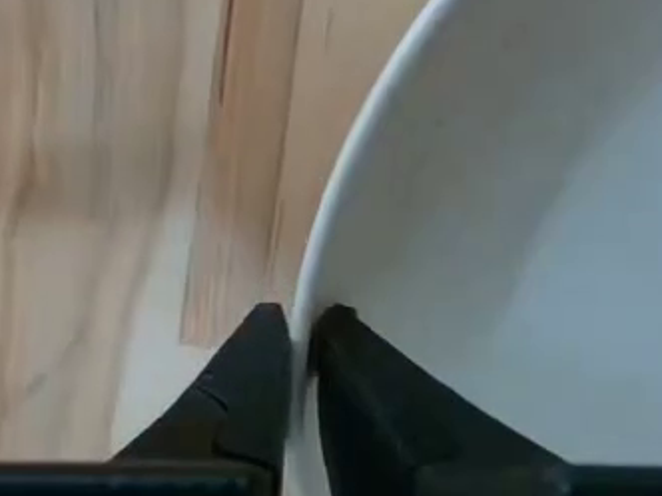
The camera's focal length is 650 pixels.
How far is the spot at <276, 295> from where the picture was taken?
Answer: 0.131 metres
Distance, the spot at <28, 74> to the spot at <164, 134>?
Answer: 0.025 metres
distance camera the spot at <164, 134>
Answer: 0.112 metres
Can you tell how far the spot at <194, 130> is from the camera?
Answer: 0.112 metres
